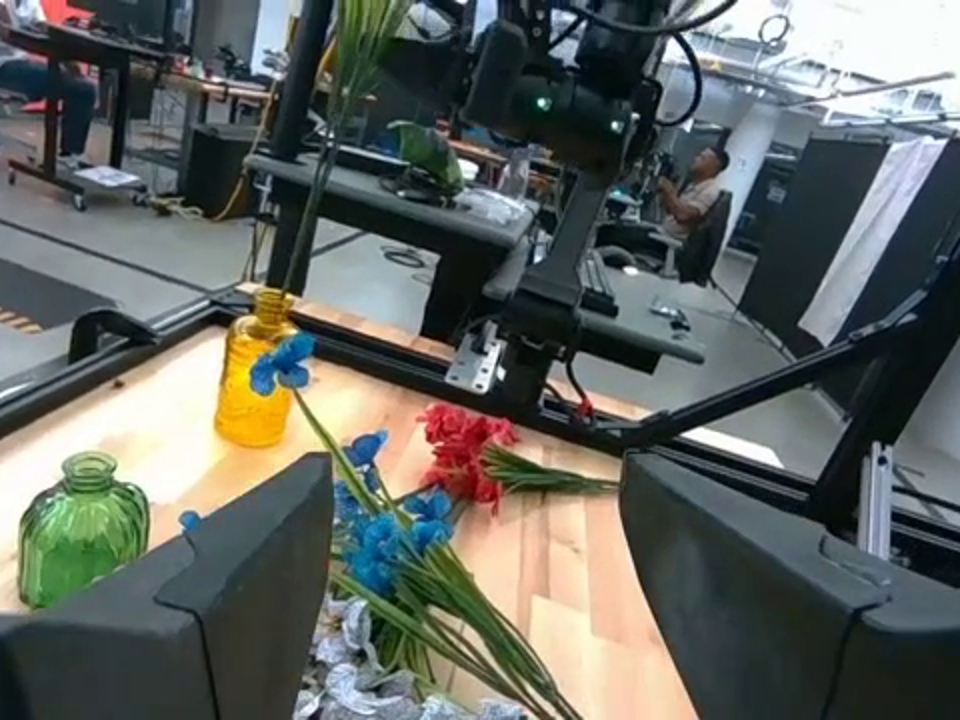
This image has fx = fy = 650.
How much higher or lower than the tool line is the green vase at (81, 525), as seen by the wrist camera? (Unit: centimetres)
14.3 cm down.

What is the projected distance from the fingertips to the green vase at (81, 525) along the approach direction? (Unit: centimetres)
19.9 cm.

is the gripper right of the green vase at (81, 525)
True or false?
True.

